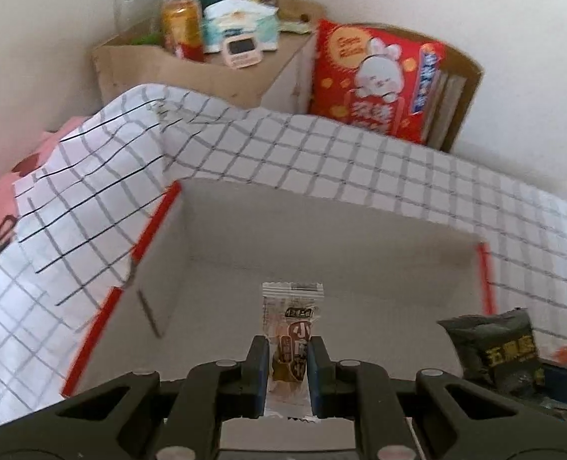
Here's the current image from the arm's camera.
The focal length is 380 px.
Guess how far the red box at (485, 272) is from the lens. Give it in cm. Use a full sentence.

The scene depth at the red box at (485, 272) is 27.0 cm.

What's the range from the camera to the point at (118, 17), in cm? Use a full sentence.

From the viewpoint of this photo, the point at (118, 17) is 53.6 cm away.

Let me know the depth of the point at (464, 111). Give it in cm. Use a full sentence.

The distance from the camera to the point at (464, 111) is 96.2 cm.

camera to the point at (351, 144) distance pls
Give it in cm. Use a full sentence.

The z-distance from the camera to the point at (351, 144) is 54.7 cm.

Say which is nearer to the lens: the point at (167, 196) or the point at (112, 135). Use a full sentence.

Measured from the camera, the closer of the point at (167, 196) and the point at (112, 135) is the point at (167, 196).

What is the true 3D distance from the red box at (485, 272) to the point at (201, 303), in cm? Use a full sentence.

The red box at (485, 272) and the point at (201, 303) sit about 25.8 cm from each other.

